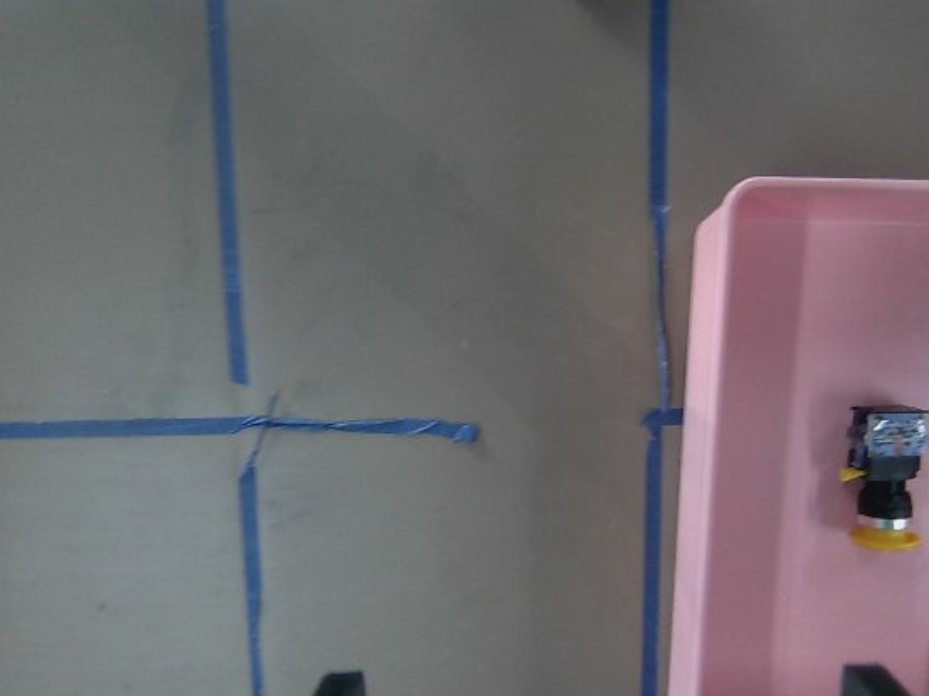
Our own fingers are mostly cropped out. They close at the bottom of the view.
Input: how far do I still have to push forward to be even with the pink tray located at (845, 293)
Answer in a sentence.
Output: The axial distance from the jaws to the pink tray located at (845, 293) is 0.288 meters.
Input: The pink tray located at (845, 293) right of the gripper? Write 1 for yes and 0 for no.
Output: 1
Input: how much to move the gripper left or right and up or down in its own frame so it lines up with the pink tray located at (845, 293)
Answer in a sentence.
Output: In the gripper frame, pointing the fingers straight at the pink tray located at (845, 293) calls for a shift of 0.156 meters right and 0.091 meters up.
